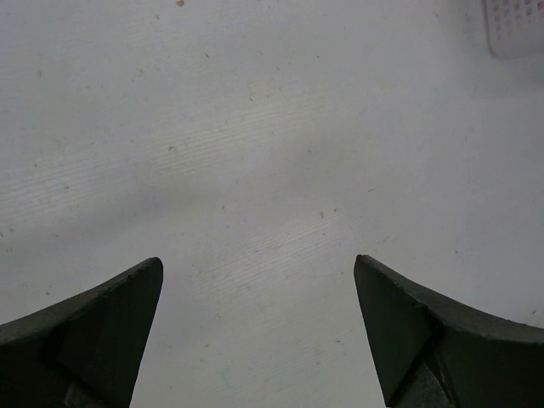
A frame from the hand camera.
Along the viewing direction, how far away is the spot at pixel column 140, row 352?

Approx. 4.9 in.

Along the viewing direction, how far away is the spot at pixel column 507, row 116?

Approx. 15.9 in.

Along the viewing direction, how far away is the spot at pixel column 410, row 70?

Approx. 14.1 in.

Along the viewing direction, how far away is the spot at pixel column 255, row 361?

Approx. 13.1 in.

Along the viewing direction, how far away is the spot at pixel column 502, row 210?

Approx. 16.3 in.

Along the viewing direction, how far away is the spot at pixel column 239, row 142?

Approx. 12.2 in.

